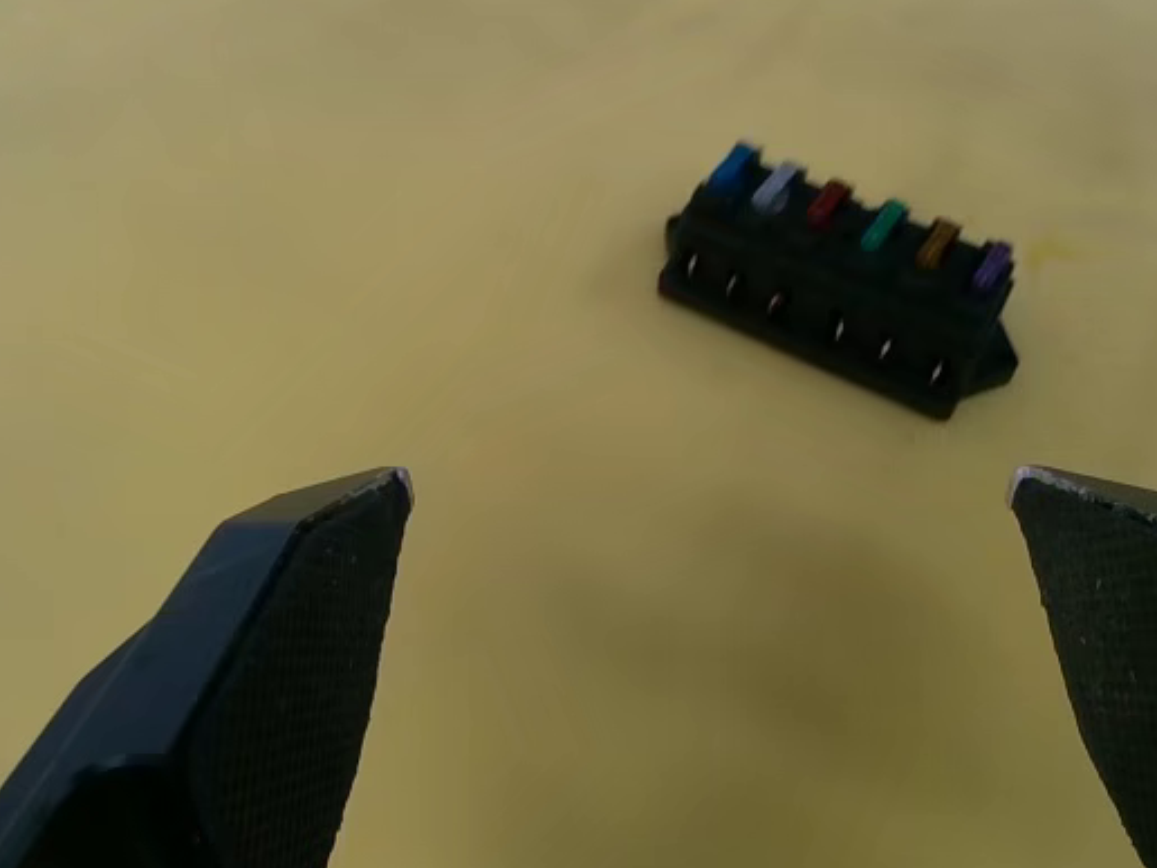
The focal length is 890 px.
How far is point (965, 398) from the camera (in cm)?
25.0
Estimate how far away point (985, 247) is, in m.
0.241
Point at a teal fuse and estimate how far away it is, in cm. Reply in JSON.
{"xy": [893, 211], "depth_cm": 24.4}
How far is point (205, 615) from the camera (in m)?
0.064
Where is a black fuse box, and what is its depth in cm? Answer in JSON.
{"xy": [868, 294], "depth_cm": 23.8}
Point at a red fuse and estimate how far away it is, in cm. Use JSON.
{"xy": [835, 194], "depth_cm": 24.8}
